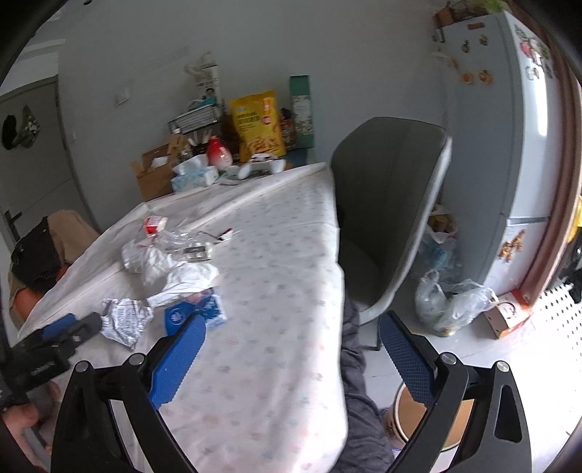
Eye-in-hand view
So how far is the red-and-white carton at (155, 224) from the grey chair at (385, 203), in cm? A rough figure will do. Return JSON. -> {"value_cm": 61}
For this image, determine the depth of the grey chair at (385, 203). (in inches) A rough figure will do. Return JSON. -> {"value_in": 25}
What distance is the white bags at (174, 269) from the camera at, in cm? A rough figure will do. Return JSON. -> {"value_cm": 27}
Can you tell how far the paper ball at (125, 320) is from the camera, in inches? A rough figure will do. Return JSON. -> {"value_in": 8}
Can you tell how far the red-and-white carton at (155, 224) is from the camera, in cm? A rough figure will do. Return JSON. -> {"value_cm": 37}
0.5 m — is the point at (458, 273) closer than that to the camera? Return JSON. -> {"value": false}
